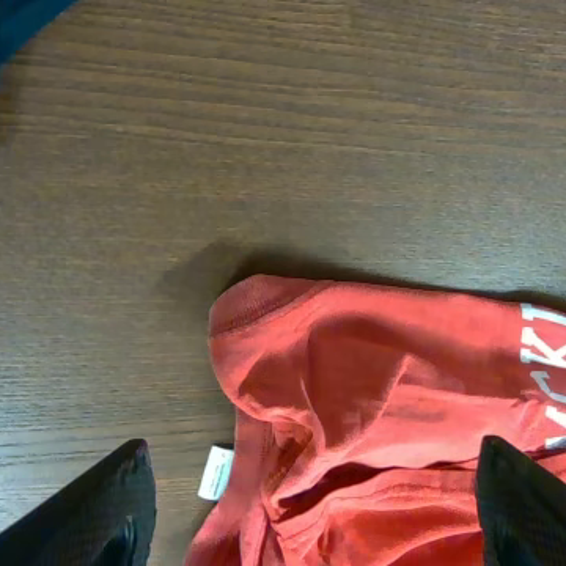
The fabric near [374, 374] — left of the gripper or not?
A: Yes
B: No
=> B
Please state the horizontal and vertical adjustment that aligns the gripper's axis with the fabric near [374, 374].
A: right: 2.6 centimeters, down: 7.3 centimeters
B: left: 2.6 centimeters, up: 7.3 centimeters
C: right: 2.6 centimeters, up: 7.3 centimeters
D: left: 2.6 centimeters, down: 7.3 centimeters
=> A
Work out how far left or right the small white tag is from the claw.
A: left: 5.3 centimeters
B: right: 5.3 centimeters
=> A
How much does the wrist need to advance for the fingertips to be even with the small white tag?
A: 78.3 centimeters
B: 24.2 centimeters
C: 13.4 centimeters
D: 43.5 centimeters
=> C
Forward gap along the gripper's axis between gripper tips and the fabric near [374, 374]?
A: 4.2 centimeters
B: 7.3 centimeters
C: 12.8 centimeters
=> C
